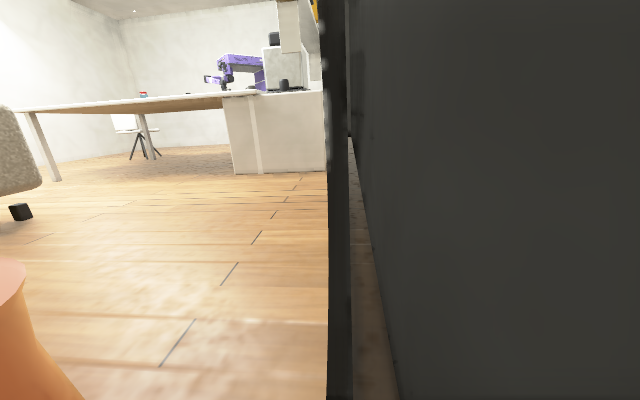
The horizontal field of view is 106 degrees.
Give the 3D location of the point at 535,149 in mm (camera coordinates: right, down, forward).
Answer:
(91, -21, 103)

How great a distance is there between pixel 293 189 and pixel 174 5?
5.95m

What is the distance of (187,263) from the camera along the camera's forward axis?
0.89 metres

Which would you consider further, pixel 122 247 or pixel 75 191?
pixel 75 191

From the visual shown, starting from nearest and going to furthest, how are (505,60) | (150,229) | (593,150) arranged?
(593,150) < (505,60) < (150,229)

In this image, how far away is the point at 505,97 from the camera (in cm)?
12.1

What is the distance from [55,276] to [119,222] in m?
0.52

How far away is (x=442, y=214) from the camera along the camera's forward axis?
207mm

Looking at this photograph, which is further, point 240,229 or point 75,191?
point 75,191

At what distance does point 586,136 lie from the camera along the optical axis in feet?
0.26

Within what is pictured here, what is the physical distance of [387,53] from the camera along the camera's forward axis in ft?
1.52

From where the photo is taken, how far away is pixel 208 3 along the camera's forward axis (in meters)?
5.11

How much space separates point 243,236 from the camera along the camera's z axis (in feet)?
3.51

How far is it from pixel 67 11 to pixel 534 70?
749.5 cm

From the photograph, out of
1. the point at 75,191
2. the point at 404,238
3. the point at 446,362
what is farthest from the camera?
the point at 75,191

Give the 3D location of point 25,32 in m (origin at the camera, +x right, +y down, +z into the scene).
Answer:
(-4.824, -2.744, 3.991)

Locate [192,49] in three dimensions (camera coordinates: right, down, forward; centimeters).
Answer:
(-295.0, -348.2, 563.6)

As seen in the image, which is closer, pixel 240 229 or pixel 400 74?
pixel 400 74

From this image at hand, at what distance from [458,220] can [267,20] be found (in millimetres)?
6557

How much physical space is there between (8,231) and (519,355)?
212.4 centimetres

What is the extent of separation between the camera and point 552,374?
0.317 feet

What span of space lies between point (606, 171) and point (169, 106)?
3.34m

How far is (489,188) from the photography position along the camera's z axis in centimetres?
13.7
